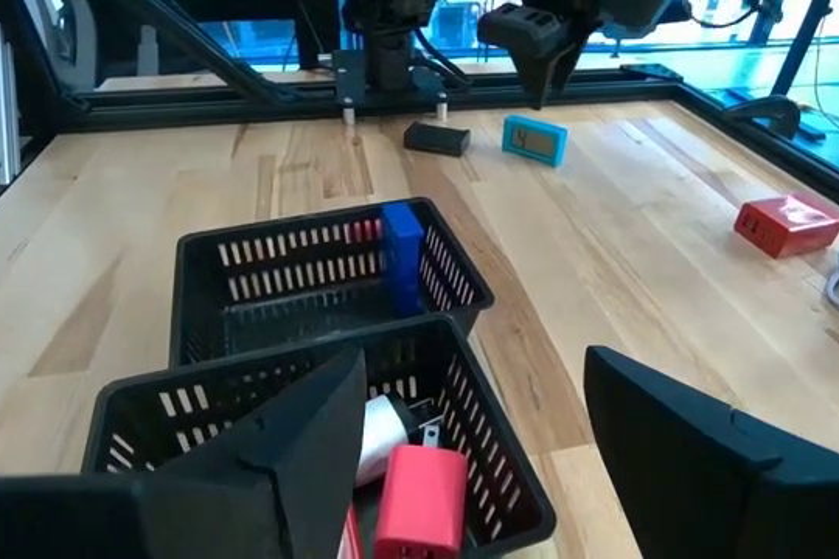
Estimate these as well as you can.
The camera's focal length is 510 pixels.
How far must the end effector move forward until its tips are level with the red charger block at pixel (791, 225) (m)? 0.262
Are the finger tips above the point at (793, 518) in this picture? yes
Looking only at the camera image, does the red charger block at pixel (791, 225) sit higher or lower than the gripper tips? higher
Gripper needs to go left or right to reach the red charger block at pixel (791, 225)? right
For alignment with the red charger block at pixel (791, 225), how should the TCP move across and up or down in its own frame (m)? right: 0.249 and down: 0.036
